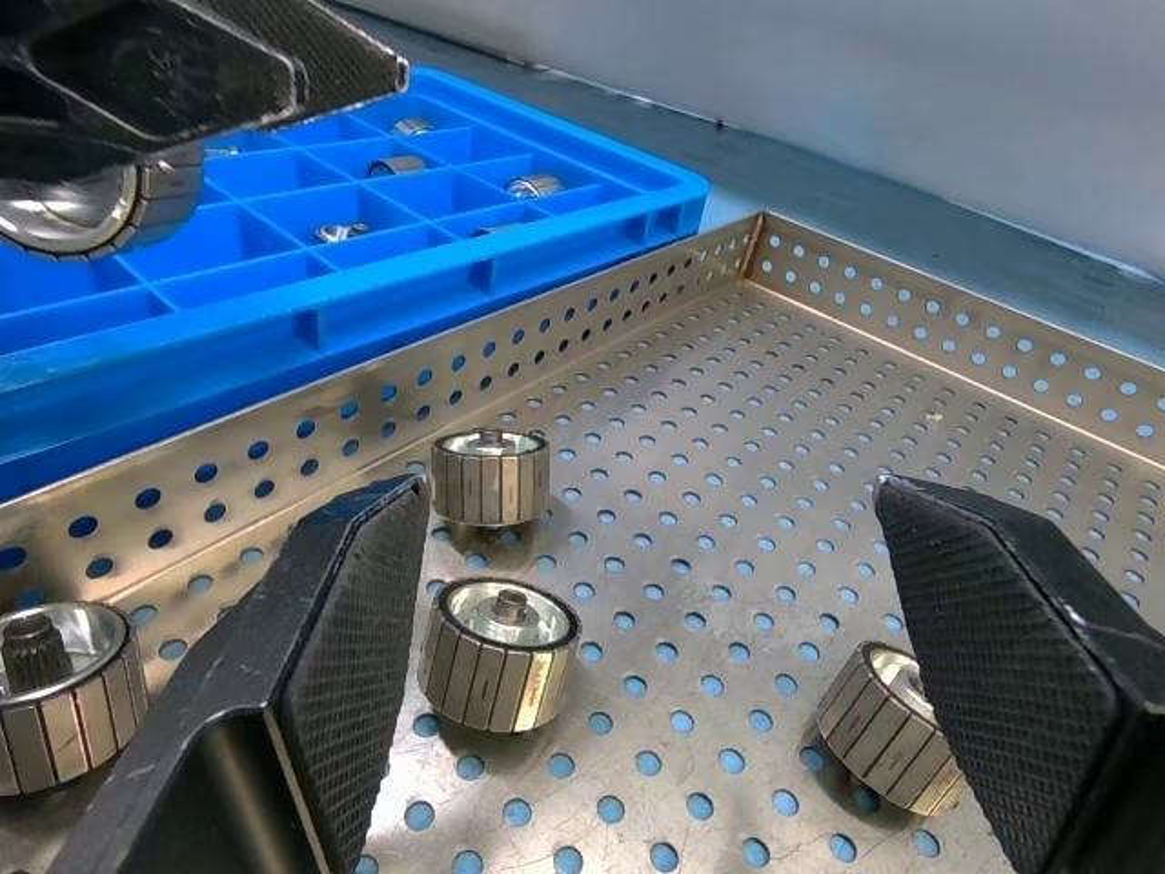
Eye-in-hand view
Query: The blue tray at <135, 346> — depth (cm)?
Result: 17.2 cm
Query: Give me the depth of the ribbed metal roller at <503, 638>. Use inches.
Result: 6.2 in
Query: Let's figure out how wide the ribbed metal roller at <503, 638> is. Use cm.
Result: 3.3 cm
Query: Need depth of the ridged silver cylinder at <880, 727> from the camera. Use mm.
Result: 159 mm
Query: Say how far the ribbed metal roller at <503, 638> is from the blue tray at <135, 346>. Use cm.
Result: 11.3 cm
